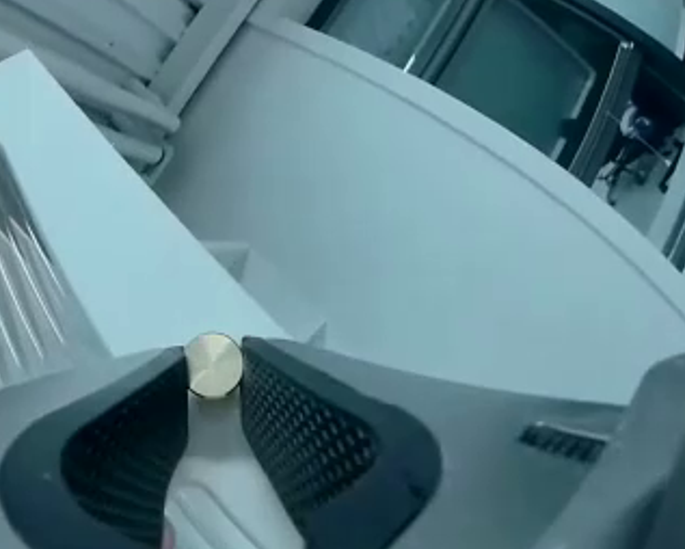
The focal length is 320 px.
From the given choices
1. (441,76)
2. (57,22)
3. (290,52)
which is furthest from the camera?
(441,76)

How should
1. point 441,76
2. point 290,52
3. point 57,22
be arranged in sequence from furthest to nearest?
point 441,76, point 290,52, point 57,22

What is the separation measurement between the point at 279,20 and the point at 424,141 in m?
0.84

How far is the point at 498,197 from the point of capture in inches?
45.11

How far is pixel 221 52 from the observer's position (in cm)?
122.1

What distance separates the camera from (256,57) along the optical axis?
1201mm

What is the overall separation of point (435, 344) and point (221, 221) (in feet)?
3.07

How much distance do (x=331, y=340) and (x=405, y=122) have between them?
31.45 inches

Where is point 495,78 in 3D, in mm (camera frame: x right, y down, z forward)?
(773, -831, 1386)

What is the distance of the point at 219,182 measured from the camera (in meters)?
1.28

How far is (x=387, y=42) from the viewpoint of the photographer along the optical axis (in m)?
1.44

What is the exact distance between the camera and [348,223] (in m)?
1.22

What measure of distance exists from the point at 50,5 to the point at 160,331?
1.34 meters

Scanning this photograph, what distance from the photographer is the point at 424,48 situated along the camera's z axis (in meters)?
1.39

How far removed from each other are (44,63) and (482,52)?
5.891ft

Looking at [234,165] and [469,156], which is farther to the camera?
[234,165]

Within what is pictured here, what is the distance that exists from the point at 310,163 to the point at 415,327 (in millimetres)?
706

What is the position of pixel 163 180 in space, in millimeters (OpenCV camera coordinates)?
(-821, -417, 1317)

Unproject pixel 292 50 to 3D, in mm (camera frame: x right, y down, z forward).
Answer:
(-153, -939, 1180)

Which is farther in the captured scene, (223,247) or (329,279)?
(329,279)

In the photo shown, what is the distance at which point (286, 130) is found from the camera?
121.8cm

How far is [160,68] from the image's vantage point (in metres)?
1.15

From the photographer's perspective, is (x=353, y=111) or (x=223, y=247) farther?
(x=353, y=111)
